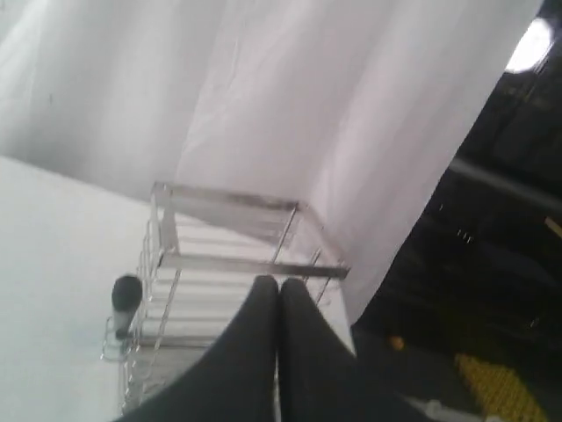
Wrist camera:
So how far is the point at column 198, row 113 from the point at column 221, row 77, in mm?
About 73 millimeters
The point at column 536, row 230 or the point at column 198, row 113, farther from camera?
The point at column 536, row 230
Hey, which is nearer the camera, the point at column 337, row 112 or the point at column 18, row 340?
The point at column 18, row 340
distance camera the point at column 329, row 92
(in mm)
About 724 millimeters
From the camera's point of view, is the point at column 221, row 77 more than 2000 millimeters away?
No
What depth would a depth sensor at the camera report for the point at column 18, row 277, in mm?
About 520 millimeters
